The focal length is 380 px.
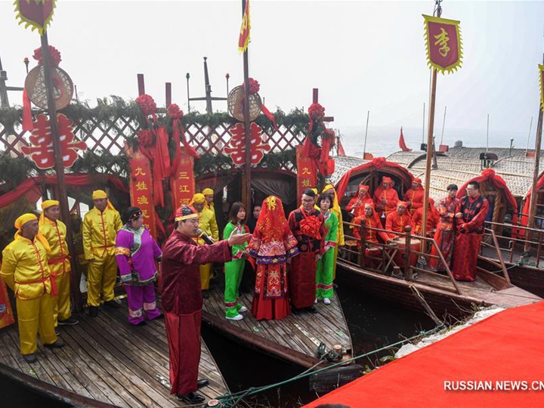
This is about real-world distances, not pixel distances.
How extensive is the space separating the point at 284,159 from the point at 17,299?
17.1 ft

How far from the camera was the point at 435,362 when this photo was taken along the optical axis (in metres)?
2.45

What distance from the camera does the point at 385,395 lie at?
2.13m

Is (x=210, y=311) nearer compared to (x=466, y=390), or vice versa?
(x=466, y=390)

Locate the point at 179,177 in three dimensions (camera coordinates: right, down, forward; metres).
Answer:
(-1.69, -0.49, 6.90)

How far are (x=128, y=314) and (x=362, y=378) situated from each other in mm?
4465

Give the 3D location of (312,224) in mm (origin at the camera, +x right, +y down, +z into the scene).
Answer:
(598, 308, 5659)

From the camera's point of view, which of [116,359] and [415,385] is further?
[116,359]

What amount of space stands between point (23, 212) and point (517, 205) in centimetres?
1138

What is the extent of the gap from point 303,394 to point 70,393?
2.99 meters

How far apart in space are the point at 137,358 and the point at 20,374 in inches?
51.5

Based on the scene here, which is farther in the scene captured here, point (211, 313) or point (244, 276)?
point (244, 276)

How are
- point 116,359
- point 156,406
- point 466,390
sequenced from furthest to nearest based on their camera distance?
point 116,359, point 156,406, point 466,390

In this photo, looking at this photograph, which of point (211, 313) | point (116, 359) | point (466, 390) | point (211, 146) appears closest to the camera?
point (466, 390)

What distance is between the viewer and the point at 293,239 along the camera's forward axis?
561 cm

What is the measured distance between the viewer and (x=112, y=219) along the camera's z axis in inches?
232

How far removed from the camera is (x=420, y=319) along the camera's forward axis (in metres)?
7.09

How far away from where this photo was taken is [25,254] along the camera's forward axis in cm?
446

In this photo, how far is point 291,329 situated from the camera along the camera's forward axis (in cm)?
551

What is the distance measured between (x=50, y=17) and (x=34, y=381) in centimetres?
454

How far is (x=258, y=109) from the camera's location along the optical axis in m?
7.43

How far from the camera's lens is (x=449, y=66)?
669cm

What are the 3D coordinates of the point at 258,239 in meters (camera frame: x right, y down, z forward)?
(-0.19, 0.52, 5.51)
